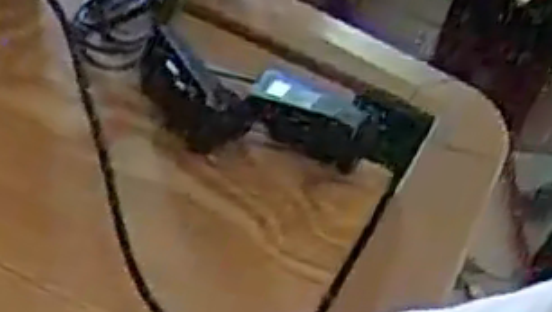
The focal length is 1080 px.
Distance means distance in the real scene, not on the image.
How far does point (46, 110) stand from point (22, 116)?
0.014 m

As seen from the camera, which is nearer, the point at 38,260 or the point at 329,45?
the point at 38,260

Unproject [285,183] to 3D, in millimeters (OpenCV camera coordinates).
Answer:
(5, 15, 606)

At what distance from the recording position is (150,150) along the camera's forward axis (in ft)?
2.030

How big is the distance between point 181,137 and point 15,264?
0.120 m

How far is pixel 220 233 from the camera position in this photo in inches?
23.57

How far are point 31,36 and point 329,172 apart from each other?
197 mm

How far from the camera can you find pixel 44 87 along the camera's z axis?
0.634 meters

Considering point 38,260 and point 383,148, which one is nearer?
point 38,260

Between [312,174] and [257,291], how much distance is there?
0.074m

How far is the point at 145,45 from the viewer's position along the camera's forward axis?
2.078 feet

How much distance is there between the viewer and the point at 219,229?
1.968ft

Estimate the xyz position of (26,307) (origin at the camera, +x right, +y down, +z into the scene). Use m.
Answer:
(-0.132, 0.080, 0.564)

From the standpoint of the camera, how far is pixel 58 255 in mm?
586

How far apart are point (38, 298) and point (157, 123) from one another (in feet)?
0.408

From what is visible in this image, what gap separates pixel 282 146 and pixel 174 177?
64 millimetres

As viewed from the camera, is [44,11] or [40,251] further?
[44,11]

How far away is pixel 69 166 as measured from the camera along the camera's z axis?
61.2cm

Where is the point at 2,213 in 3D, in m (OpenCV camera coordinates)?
(-0.150, 0.032, 0.584)

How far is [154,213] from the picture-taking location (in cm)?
60.3

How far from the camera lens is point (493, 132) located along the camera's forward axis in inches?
26.70
